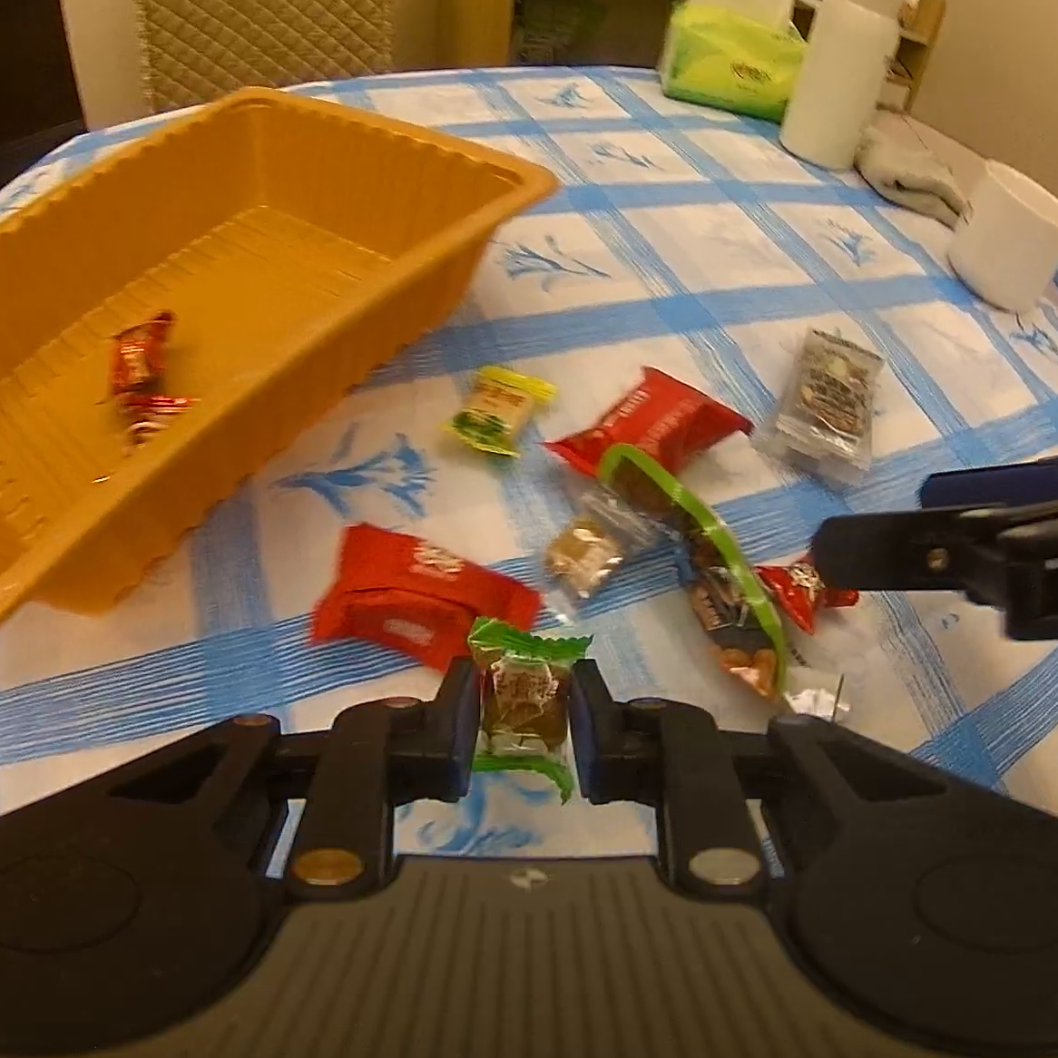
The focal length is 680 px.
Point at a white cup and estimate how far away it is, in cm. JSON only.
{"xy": [1015, 234], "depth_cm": 33.1}
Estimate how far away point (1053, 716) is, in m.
0.206
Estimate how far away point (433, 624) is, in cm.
19.1
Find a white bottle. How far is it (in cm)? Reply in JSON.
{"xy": [854, 30], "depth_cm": 36.6}
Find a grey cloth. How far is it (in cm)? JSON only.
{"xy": [909, 177], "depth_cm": 42.6}
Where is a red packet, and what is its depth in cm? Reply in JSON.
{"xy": [662, 415], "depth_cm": 23.2}
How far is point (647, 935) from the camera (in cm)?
5.1
